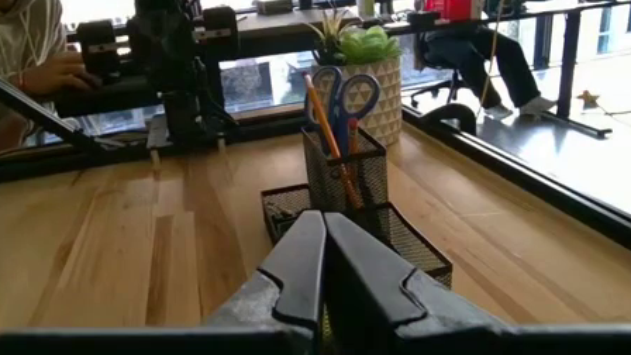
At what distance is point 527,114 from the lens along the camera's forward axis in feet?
10.896

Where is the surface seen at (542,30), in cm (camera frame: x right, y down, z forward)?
(179.0, -116.8, 367.8)

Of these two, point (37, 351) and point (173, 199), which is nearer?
point (37, 351)

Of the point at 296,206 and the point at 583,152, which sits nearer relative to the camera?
the point at 296,206

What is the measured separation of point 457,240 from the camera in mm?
439

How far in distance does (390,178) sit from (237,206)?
19.0cm

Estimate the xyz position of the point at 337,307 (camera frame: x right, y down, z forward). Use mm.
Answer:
(4, 24, 89)

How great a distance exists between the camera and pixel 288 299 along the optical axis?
0.216ft

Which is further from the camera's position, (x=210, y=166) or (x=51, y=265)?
(x=210, y=166)

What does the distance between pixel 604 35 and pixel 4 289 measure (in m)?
4.881

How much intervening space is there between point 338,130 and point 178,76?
34.4cm

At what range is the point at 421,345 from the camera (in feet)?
0.177

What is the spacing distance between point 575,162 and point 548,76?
4.764 ft

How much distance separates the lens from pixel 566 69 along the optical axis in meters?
3.074

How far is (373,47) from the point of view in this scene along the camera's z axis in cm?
61.2

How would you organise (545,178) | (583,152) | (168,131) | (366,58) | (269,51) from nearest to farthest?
(545,178) → (366,58) → (168,131) → (269,51) → (583,152)

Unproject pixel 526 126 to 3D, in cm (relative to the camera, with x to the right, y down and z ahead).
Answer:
(138.7, -34.5, 311.5)

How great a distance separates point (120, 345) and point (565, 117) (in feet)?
11.743

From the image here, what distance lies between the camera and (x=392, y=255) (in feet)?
0.271

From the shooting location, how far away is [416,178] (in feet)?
1.859

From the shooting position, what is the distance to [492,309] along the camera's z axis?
35.1 cm

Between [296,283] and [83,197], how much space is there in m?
0.594

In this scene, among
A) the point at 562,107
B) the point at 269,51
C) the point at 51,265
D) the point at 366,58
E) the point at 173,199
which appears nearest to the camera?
the point at 51,265
